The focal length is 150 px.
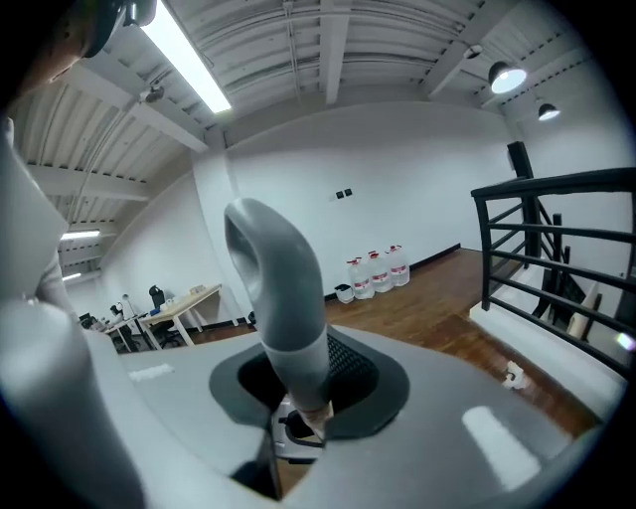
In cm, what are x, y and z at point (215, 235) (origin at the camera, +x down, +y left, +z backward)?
(-21.4, 136.5, -184.3)

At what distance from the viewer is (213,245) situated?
1865mm

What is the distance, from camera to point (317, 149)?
183.3 centimetres

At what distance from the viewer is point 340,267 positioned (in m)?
2.071

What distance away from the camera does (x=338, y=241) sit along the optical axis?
2019 millimetres

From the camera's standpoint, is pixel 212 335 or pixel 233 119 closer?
pixel 233 119

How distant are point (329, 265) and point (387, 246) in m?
0.870

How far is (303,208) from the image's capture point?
1.975 meters

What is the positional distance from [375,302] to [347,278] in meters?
0.534

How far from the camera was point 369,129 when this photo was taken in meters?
1.752

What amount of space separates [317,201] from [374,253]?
1.046 metres

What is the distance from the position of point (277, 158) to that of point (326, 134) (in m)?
0.759

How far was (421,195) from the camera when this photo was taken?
6.187ft

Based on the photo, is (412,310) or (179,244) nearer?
(412,310)

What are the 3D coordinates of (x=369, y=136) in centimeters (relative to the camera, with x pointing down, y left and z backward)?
(-162.6, -77.8, -177.3)

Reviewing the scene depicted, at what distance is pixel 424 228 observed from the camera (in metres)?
1.961
